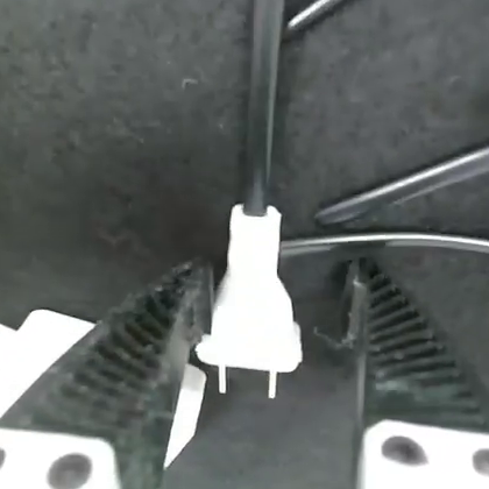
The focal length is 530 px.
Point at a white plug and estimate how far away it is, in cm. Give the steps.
Location: (256, 335)
Edges: (247, 368), (262, 216)
Size in the image = sqrt((262 - 247)**2 + (368 - 216)**2) = 153 px
Physical size ~ 3.7 cm
Depth = focal length * physical size / size in the image = 530 * 3.7 / 153 = 12.8 cm
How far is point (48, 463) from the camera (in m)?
0.073
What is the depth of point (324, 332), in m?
0.140
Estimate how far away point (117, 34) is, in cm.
9.9
